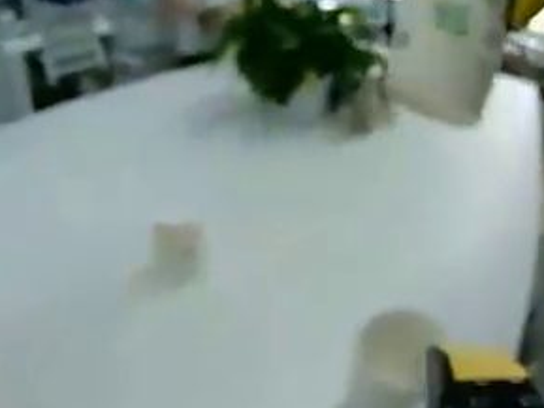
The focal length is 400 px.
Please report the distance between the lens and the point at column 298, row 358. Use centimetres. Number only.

37.1

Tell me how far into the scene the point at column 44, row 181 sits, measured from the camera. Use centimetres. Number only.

63.7

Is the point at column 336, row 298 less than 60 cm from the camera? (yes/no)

yes

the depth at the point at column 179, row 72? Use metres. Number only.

1.330

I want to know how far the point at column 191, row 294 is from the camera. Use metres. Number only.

0.437

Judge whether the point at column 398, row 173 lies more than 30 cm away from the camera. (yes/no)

yes

